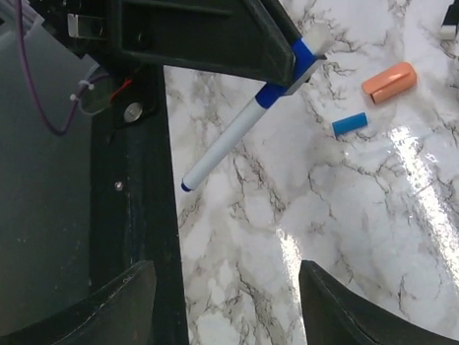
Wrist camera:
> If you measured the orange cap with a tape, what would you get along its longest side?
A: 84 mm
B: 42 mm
B
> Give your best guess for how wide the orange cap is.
22 mm
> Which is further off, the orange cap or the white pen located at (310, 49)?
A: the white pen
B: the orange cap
B
